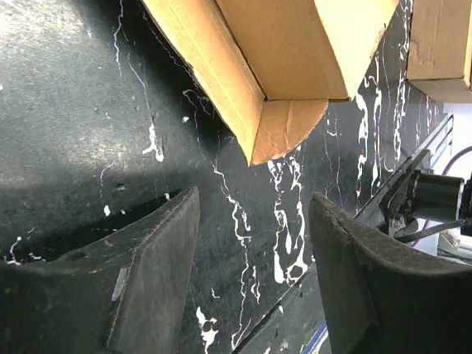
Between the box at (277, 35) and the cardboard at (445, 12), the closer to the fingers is the box.
